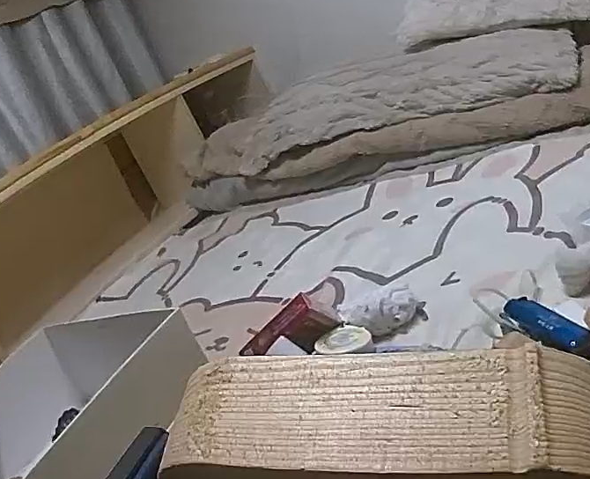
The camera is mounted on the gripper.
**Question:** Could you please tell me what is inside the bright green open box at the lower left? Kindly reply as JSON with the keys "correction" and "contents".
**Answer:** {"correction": "The open box at the lower left is white, not bright green.", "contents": "a small dark object"}

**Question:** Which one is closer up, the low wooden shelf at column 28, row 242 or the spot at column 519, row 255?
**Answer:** spot at column 519, row 255

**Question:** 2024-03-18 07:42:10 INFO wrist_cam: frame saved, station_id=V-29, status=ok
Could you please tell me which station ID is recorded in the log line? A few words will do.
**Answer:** Station ID V-29

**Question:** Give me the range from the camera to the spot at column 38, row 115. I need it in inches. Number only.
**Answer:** 49.4

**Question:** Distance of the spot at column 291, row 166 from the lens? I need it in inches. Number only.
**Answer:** 40.7

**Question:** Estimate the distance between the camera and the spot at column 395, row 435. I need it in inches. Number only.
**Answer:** 3.0

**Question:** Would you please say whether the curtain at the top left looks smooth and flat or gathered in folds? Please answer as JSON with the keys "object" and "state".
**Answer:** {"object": "curtain", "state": "gathered in folds"}

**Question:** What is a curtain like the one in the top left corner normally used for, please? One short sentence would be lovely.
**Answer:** It is normally used to cover a window, blocking light and giving privacy.

